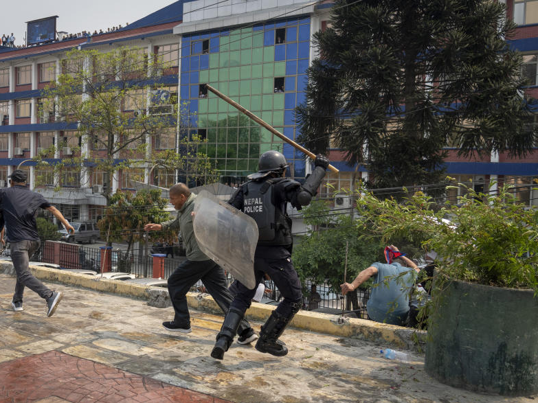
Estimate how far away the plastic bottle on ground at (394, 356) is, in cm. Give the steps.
Edge pixels: (380, 352), (409, 358)
Actual size ≈ 26.7 cm
Apparent size = √((409 - 380)² + (358 - 352)²) = 30 px
Focal length ≈ 510 px
Depth = focal length × actual size / apparent size = 510 × 26.7 / 30 = 453.9 cm
